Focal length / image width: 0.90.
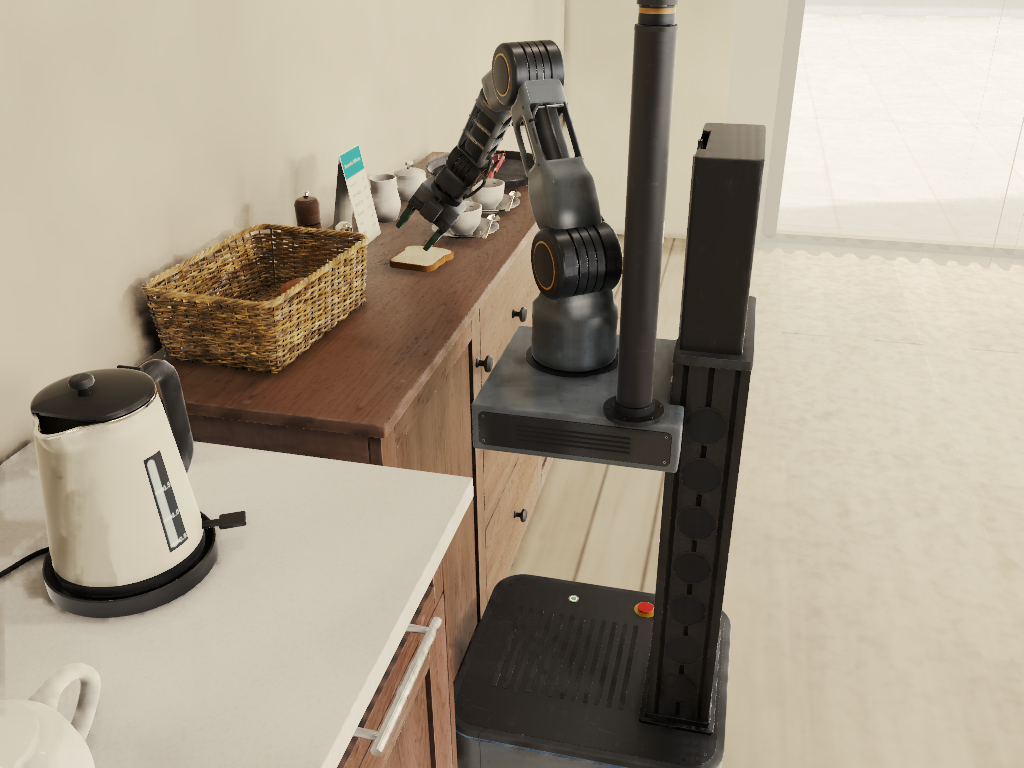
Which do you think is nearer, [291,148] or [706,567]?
[706,567]

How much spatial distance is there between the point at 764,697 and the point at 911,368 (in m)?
1.887

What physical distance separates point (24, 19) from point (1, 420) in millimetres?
527

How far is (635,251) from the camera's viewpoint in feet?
4.011

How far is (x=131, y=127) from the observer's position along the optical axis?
1441 millimetres

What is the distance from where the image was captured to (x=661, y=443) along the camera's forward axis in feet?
4.380

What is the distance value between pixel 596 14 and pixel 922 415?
2.518 metres

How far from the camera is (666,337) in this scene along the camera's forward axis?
377.1cm

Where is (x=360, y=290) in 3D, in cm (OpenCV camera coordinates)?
(-28.1, -17.4, 172.1)

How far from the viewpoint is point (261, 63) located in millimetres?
1800

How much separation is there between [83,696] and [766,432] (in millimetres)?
2600

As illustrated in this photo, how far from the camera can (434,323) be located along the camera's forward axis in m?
1.637

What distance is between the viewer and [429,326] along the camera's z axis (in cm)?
162.6

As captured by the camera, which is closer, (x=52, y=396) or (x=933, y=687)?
(x=52, y=396)

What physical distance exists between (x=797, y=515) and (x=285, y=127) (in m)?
1.746

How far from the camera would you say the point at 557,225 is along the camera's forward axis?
1.403 meters

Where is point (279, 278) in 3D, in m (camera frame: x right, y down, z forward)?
(-0.443, -0.201, 1.766)

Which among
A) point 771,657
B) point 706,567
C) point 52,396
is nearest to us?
point 52,396

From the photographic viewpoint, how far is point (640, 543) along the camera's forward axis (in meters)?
2.555

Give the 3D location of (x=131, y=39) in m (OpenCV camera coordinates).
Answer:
(-0.583, -0.527, 1.419)

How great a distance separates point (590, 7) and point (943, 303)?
2.151 metres

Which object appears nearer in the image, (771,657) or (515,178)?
(771,657)

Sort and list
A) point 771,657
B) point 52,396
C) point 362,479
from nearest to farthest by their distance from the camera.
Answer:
point 52,396, point 362,479, point 771,657
